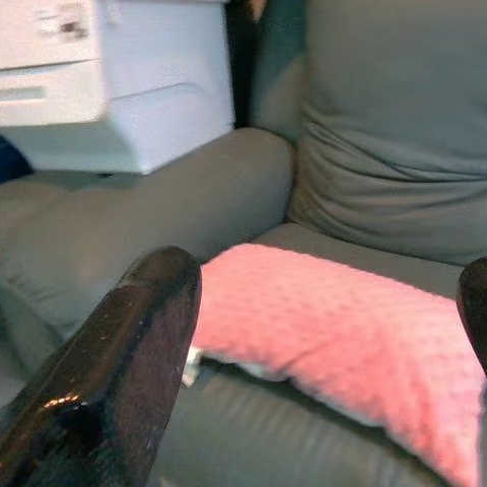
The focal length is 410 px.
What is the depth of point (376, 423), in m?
0.443
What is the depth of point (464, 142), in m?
0.729
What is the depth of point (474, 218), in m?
0.759
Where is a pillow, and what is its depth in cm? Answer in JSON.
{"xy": [376, 347], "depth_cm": 45.9}
